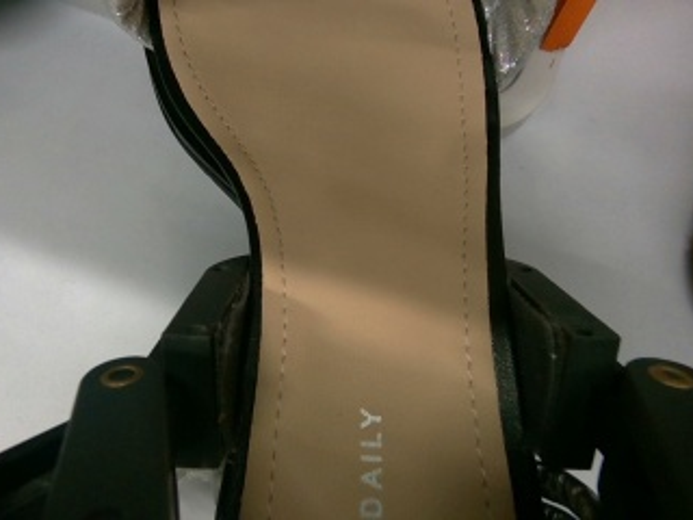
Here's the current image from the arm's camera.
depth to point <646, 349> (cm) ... 14
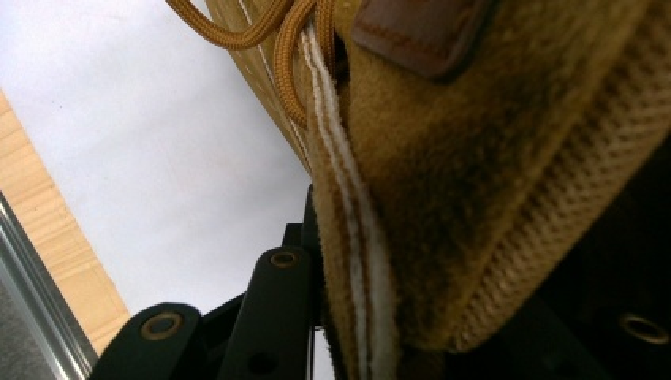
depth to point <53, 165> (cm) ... 19
